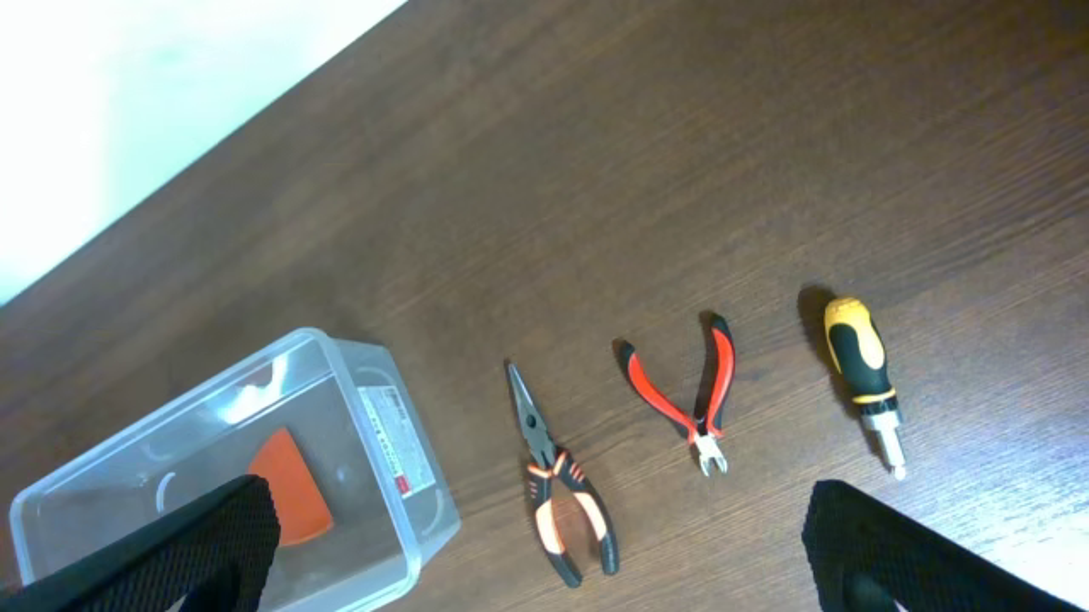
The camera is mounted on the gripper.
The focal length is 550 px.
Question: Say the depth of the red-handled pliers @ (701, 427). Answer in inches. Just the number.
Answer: 15.1

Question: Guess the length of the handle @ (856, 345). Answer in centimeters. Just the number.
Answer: 7.0

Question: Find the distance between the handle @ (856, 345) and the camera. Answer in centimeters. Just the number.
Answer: 34.4

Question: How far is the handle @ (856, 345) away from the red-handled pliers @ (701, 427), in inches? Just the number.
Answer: 4.4

